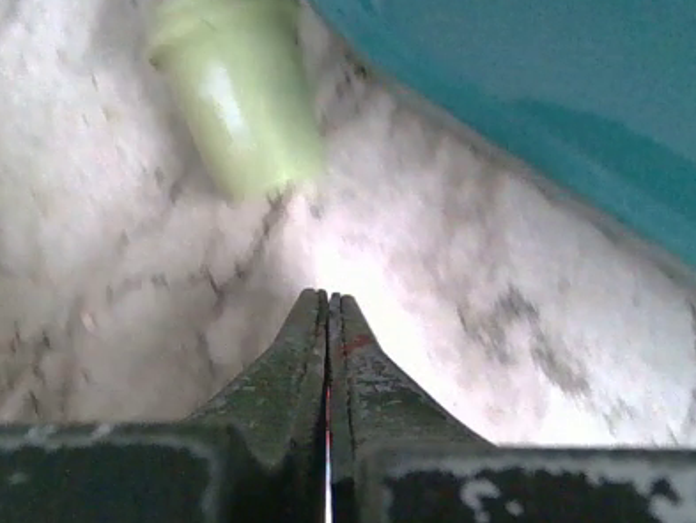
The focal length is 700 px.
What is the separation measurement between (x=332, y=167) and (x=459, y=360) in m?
0.054

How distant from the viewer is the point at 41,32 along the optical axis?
17.2 centimetres

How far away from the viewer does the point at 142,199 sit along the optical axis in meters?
0.168

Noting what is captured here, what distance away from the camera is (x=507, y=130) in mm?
99

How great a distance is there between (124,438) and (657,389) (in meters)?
0.149

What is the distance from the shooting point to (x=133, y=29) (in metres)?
0.170

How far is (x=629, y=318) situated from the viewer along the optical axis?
16.0cm

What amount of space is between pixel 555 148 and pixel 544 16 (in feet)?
0.249

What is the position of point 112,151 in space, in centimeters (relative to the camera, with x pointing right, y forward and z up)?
(-5.8, 16.9, 2.7)

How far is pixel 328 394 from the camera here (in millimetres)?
96

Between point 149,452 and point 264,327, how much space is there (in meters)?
0.131

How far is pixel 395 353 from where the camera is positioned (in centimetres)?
16.3

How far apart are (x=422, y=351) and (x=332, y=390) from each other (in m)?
0.070

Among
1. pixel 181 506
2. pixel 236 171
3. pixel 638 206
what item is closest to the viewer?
pixel 181 506

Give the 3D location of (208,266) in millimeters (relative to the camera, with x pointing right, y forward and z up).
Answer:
(-34, 167, -1)

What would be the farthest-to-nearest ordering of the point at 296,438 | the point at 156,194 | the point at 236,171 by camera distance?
the point at 156,194
the point at 236,171
the point at 296,438

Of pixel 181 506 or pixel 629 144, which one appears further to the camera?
pixel 629 144

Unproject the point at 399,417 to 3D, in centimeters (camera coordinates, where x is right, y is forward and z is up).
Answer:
(0.6, 8.3, -1.8)

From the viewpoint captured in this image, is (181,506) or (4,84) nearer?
(181,506)

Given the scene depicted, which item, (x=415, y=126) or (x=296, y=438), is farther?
(x=415, y=126)

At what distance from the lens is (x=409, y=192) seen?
0.164 m

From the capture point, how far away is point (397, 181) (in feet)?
0.539

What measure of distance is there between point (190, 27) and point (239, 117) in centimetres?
2.0
